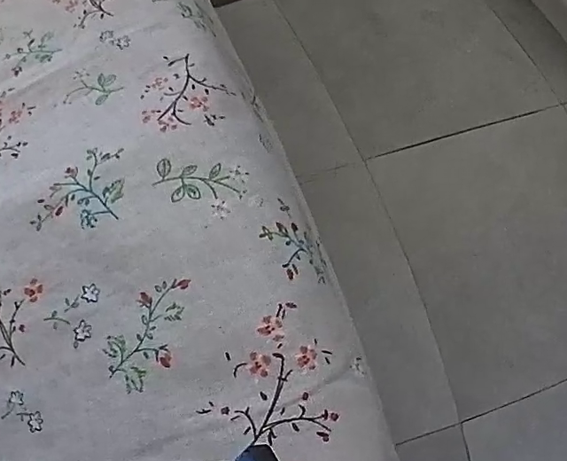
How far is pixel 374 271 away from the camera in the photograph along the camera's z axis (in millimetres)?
572

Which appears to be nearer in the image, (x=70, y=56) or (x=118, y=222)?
(x=118, y=222)

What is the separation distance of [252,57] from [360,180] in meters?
0.228

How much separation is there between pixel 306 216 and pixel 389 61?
0.480m

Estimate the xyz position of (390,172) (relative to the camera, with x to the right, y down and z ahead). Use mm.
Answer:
(125, -68, 618)

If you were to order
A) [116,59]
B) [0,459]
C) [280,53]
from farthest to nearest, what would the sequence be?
[280,53] → [116,59] → [0,459]

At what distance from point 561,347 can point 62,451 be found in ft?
1.674

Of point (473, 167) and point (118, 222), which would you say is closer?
point (118, 222)

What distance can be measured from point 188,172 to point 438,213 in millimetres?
403

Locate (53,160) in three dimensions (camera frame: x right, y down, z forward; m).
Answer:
(-0.119, -0.040, 0.269)

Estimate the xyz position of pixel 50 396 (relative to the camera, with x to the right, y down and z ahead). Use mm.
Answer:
(-103, 74, 218)

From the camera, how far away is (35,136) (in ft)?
0.920

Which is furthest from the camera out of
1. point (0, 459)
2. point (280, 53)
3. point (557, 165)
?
point (280, 53)

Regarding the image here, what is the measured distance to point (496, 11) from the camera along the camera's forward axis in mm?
713

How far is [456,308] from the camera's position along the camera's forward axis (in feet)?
1.802

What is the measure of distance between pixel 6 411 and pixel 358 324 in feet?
1.284

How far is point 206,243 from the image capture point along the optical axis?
0.240m

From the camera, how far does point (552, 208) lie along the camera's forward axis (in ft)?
1.920

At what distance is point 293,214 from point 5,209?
14.7cm

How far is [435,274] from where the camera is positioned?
56.5 centimetres

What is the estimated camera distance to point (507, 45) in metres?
0.686

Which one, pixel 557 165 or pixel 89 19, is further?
pixel 557 165

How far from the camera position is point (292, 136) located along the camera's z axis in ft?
2.125
